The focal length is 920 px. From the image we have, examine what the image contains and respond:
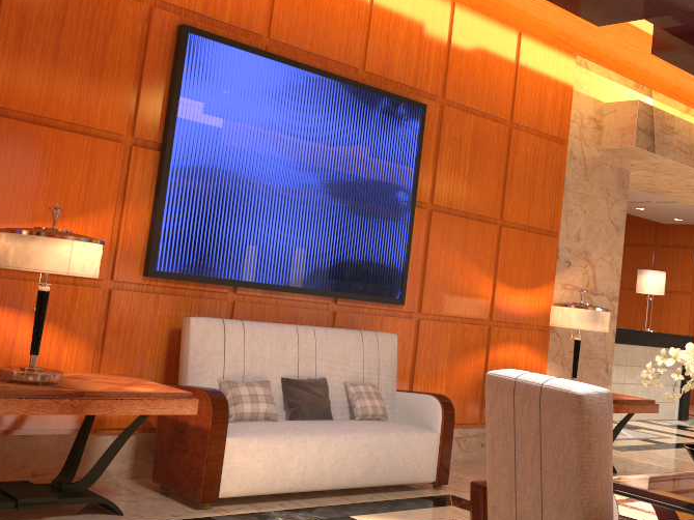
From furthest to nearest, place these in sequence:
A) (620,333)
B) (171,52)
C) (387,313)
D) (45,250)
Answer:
(620,333) > (387,313) > (171,52) > (45,250)

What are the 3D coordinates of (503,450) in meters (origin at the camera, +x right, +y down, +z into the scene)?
(0.50, 0.60, 2.93)

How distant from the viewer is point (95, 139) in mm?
5028

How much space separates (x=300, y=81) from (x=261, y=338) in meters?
1.64

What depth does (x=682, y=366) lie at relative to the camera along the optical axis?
12.2 meters

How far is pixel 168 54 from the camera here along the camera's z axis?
5.28 m

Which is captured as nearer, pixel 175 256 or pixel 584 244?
pixel 175 256

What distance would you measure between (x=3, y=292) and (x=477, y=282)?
3.57 meters

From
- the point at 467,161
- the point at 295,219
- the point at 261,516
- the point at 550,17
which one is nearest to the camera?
the point at 261,516

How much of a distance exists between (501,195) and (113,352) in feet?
11.2

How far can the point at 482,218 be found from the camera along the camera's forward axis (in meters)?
7.11

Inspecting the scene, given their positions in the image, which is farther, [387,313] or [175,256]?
[387,313]

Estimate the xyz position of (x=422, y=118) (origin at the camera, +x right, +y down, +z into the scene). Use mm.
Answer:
(542, -1015, 6528)

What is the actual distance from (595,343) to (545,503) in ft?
18.8

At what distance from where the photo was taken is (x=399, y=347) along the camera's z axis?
6562 mm

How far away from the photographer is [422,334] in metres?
6.71

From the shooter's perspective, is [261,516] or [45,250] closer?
[45,250]

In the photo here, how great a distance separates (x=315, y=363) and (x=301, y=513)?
1056mm

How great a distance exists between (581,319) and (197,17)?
3492 mm

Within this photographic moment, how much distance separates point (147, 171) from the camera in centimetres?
523

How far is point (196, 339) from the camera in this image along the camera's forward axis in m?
5.19

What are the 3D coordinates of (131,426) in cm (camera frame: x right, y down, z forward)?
(-100, 77, 443)

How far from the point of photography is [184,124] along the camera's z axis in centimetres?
530
